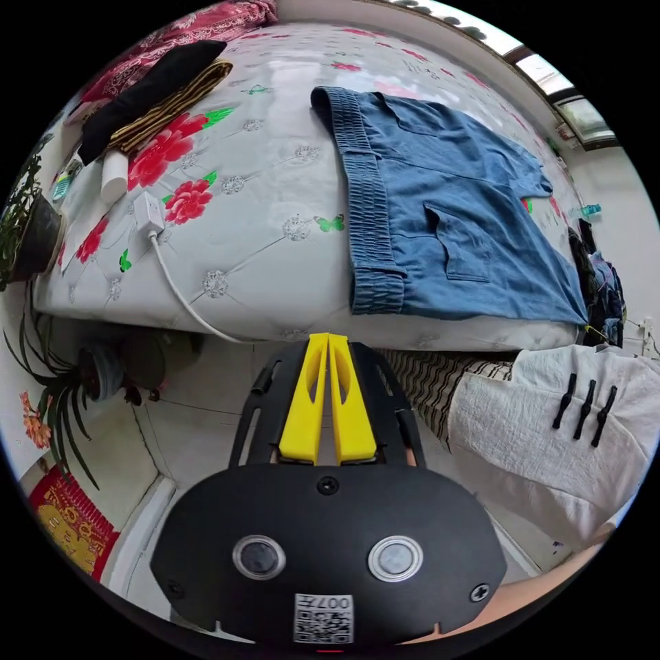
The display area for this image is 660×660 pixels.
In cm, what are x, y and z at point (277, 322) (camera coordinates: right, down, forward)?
(-5.9, -1.4, 20.4)

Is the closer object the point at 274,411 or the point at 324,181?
the point at 274,411

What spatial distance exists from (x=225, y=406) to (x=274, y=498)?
1050mm

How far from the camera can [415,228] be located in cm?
20.0

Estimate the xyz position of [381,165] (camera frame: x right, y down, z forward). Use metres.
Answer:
(0.065, -0.217, 0.185)

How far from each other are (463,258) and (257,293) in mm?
254

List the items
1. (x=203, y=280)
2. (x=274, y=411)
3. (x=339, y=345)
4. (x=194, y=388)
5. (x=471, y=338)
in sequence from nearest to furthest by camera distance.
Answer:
(x=274, y=411)
(x=339, y=345)
(x=203, y=280)
(x=471, y=338)
(x=194, y=388)

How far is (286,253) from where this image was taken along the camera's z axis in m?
0.188

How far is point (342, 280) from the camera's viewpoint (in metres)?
0.200

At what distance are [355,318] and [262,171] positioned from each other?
0.216 meters

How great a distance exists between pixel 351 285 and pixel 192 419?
1.155 m

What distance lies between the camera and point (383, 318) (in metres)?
0.214

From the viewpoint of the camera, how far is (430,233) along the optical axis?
20.1 cm

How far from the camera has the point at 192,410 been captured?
2.775 feet

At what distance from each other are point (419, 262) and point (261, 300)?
0.590ft

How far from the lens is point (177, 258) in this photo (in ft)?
0.546

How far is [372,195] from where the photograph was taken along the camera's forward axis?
0.185 metres

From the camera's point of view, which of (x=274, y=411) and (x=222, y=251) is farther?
(x=222, y=251)

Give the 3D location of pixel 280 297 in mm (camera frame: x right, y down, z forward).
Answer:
(-53, -39, 194)

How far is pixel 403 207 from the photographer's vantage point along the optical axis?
196mm

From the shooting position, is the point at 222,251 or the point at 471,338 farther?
the point at 471,338

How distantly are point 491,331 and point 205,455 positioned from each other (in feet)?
4.571

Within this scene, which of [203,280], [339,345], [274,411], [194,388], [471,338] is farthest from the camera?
[194,388]
